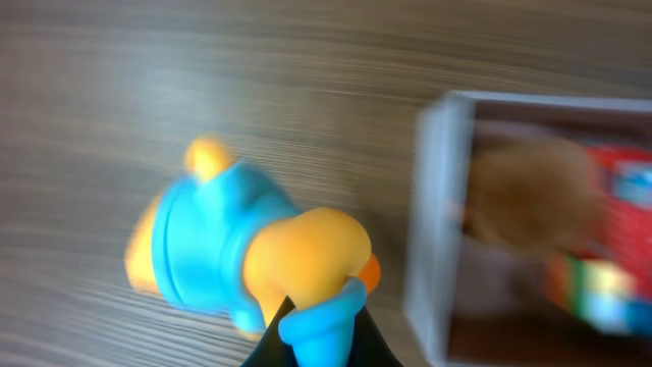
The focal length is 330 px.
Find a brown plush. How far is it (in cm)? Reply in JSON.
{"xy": [533, 198], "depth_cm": 23.9}
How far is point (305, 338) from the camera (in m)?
0.072
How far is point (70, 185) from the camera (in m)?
0.327
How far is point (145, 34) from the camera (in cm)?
31.8
